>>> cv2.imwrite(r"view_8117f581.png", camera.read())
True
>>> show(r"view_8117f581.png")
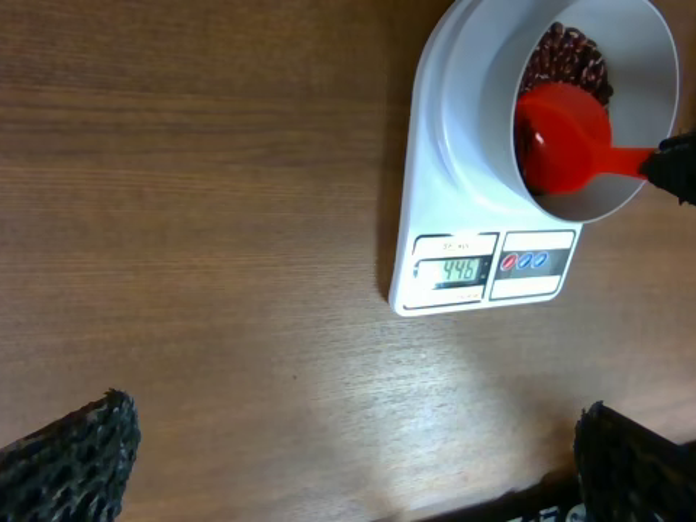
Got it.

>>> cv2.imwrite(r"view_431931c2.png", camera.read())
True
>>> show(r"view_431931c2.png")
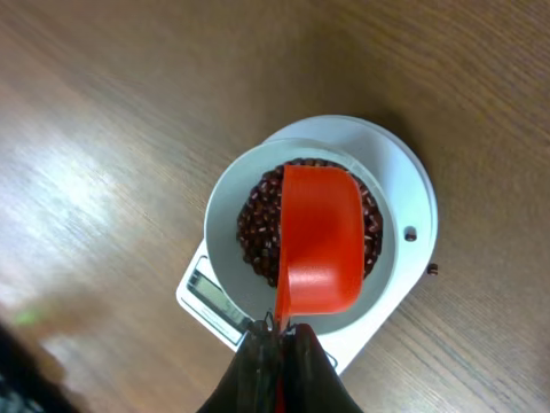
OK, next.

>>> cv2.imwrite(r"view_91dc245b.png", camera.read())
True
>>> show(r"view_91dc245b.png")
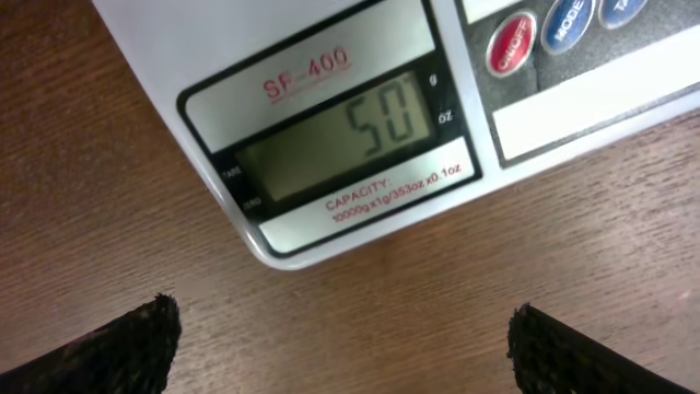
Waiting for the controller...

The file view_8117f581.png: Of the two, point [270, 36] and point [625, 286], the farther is point [625, 286].
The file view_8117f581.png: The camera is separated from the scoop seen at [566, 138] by 233 millimetres.
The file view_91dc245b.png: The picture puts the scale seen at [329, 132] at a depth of 96 millimetres.
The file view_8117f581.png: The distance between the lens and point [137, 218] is 258 millimetres.
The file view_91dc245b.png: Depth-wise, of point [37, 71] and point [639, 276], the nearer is point [37, 71].
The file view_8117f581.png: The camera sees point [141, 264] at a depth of 266 millimetres.
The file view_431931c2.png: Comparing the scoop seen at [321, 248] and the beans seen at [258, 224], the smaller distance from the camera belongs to the scoop.
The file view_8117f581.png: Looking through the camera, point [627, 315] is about 440 millimetres away.
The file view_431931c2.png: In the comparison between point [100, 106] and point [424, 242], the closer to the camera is point [424, 242].
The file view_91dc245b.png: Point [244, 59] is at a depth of 87 millimetres.
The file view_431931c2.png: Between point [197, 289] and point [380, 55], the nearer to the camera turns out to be point [380, 55].
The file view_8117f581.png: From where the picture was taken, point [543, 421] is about 439 millimetres away.
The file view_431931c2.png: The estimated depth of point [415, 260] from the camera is 243 millimetres.
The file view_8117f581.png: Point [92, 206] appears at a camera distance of 248 millimetres.
